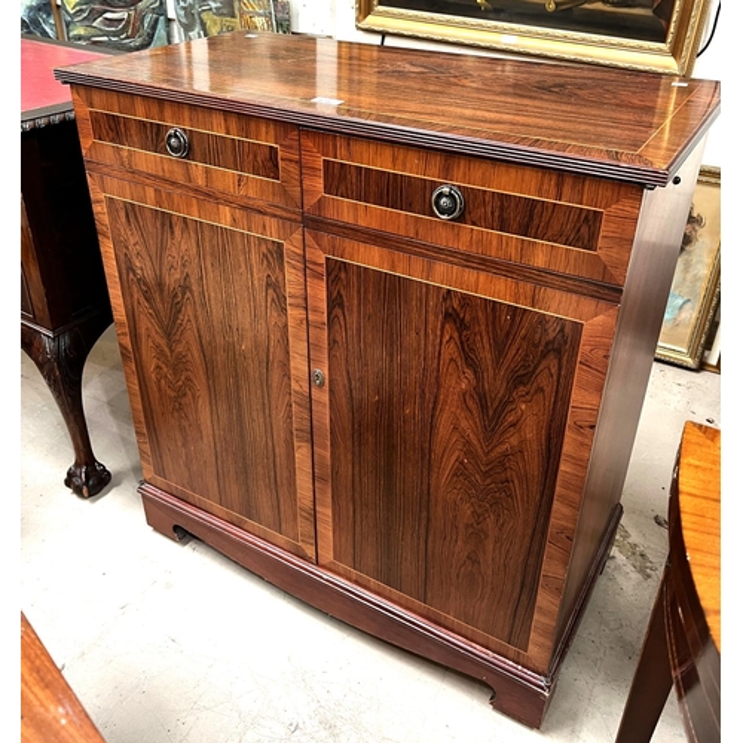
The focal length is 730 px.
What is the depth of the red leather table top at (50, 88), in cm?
165.9
